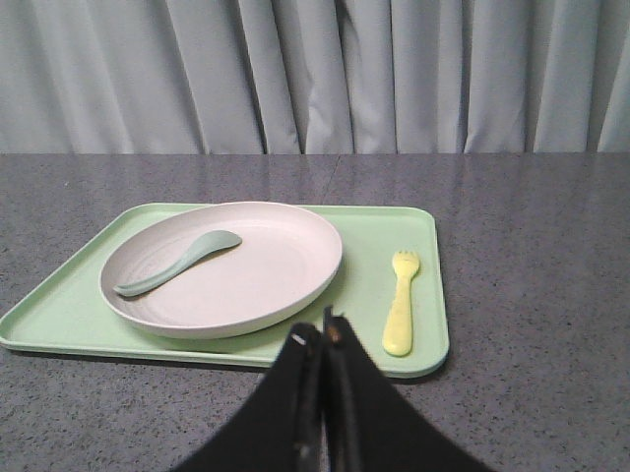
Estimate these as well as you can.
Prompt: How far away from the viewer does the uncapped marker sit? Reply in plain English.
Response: I don't see the uncapped marker anywhere in the frame.

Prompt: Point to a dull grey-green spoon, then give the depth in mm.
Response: 178,262, 489 millimetres

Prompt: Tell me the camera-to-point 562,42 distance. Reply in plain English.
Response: Point 562,42 has a depth from the camera of 656 millimetres.

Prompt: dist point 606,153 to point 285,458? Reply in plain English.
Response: The straight-line distance between point 606,153 and point 285,458 is 790 millimetres.

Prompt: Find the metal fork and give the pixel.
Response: This photo doesn't show any metal fork.

